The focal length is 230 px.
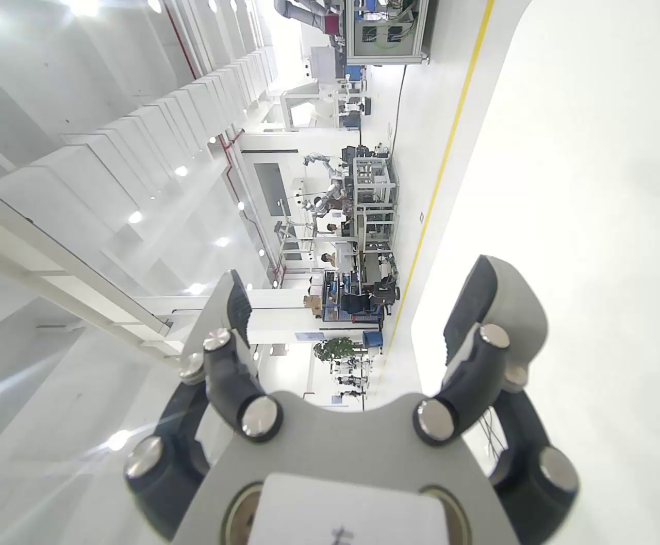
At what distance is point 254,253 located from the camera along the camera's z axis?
7.517 meters

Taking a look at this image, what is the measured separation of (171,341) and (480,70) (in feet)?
22.440

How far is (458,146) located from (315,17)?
2297mm

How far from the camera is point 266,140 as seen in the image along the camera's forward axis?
20.936 feet

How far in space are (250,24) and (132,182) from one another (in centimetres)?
502.9

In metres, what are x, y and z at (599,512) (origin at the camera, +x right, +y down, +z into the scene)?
(0.257, 0.265, 0.230)

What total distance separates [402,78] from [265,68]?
3941 millimetres

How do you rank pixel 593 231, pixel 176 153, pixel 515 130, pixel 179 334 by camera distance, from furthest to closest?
pixel 179 334 → pixel 176 153 → pixel 515 130 → pixel 593 231

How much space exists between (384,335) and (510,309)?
232.20 inches

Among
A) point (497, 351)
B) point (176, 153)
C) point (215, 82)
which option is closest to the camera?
point (497, 351)

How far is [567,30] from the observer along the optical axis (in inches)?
10.36

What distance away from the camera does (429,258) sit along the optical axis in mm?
2704

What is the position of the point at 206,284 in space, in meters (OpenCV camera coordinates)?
(-3.719, 0.755, 5.933)

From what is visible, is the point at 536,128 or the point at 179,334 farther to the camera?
the point at 179,334

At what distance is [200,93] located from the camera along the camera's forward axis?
13.437ft

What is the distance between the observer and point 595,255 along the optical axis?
9.37 inches

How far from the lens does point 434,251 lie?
2.525 meters

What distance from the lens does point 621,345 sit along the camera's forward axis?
21.5 cm

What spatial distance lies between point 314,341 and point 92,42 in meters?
6.683

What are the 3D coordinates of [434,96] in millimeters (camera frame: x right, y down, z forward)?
(910, -1702, 2467)

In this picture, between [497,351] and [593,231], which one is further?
[593,231]

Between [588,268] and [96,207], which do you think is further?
[96,207]

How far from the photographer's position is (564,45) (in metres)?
0.267
